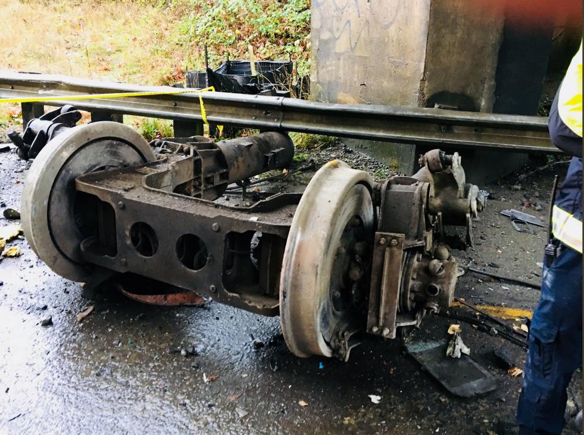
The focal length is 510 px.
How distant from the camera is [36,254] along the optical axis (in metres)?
3.09

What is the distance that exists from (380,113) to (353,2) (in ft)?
5.13

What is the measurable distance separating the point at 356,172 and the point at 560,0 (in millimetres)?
3890

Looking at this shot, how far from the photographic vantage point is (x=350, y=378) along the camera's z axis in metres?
2.77

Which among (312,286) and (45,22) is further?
(45,22)

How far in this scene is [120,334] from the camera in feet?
10.2

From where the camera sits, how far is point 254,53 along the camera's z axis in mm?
10227

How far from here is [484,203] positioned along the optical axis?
2955 millimetres

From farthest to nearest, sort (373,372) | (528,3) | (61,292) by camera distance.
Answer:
(528,3) > (61,292) > (373,372)

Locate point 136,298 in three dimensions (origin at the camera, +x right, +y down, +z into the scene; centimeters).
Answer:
(-104, 54, 339)

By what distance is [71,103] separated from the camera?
5.98m

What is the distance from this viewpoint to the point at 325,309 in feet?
8.09

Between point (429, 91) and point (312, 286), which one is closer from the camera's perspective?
point (312, 286)

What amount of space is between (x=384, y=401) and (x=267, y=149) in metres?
2.79

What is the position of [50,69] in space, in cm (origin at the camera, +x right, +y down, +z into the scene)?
(-512, -312, 1077)

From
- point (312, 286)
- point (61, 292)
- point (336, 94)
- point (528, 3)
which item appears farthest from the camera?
point (336, 94)

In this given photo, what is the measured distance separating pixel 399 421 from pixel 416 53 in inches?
136

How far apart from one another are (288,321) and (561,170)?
4.54 metres

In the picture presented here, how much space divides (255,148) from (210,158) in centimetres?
70

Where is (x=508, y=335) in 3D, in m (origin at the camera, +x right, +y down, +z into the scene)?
(1.31, 0.71, 3.08)

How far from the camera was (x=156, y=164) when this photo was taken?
3.60 metres

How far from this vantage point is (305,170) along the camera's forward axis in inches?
219

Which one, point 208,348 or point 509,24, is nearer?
point 208,348
